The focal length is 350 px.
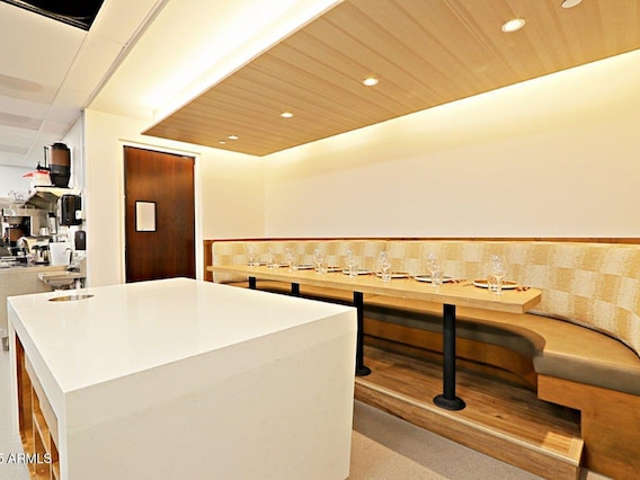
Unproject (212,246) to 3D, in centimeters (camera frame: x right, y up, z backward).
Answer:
(-148, -8, -492)

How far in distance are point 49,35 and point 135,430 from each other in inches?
132

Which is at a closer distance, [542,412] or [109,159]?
[542,412]

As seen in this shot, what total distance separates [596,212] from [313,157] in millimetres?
3375

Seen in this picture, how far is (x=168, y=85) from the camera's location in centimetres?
388

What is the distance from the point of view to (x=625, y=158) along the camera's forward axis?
247cm

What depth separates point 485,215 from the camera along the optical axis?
325cm

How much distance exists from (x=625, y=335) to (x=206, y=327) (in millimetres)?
2109

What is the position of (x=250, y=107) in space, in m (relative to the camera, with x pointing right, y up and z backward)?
(-0.65, 1.26, -3.36)

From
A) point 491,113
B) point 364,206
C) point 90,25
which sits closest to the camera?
point 90,25

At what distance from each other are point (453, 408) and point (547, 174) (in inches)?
81.7

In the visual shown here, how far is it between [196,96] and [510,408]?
335 centimetres

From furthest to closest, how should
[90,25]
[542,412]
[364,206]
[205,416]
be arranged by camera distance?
[364,206] > [90,25] > [542,412] > [205,416]

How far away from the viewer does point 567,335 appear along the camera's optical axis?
2.02 m

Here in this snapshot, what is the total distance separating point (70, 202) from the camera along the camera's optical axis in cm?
422

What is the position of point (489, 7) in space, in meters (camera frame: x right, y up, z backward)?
(0.90, 1.24, -1.84)

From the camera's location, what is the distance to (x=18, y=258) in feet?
17.8

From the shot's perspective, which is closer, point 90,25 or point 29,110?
point 90,25

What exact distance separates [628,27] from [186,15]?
116 inches

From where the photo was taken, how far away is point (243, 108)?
133 inches

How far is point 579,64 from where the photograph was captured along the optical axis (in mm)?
2495

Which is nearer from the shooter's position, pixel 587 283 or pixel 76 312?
pixel 76 312

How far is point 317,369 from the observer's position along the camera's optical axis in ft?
3.89
